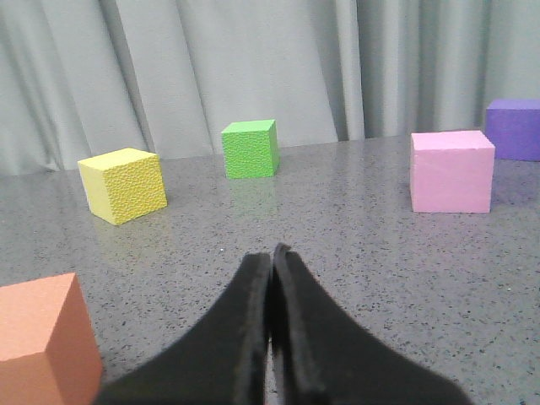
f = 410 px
If you scanned the image starting at its right edge, which would you reach last, the yellow cube at <122, 180> or the big purple cube at <512, 120>? -> the yellow cube
If the screen darkens row by row starting at the top, which of the orange cube at <51, 366> or the big purple cube at <512, 120> goes dark first? -> the big purple cube
Rotate this picture by 180°. Which side is the orange cube at <51, 366> on relative to the big purple cube at <512, 120>, left or right? -> right
Pushing it away from the image centre, which direction does the yellow cube at <122, 180> go: right or left? -> left
Adding atmospheric haze in post, where far objects fade toward gray, which of the yellow cube at <122, 180> or the orange cube at <51, 366> would fade more toward gray? -> the yellow cube
